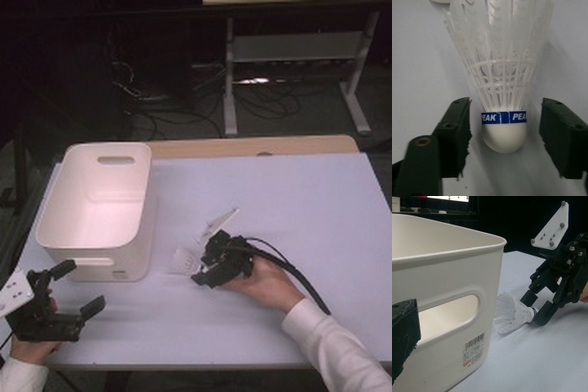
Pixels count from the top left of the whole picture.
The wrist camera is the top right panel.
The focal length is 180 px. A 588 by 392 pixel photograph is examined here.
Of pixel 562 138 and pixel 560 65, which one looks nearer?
pixel 562 138

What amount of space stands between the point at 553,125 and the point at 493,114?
0.026 meters

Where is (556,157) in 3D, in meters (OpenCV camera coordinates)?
(0.027, 0.024, 0.073)

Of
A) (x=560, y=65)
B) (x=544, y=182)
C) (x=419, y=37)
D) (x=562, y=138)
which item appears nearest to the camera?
(x=562, y=138)

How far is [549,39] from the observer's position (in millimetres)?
130

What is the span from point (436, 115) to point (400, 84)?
0.038m

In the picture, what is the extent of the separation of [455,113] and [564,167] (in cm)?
4.8

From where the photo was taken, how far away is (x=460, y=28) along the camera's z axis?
0.083 meters

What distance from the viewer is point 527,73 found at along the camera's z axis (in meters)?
0.082

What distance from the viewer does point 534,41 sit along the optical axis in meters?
0.083

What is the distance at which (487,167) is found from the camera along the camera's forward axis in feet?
0.336

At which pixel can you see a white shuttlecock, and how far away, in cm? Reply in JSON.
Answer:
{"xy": [503, 77], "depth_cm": 7.8}

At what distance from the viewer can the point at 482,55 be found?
0.078m

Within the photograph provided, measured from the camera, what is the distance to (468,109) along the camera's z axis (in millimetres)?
86

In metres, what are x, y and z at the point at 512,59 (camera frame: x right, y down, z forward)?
(0.010, -0.017, 0.078)

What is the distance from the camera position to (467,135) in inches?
3.22

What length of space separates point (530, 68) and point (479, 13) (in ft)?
0.111

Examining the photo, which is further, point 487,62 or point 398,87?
point 398,87
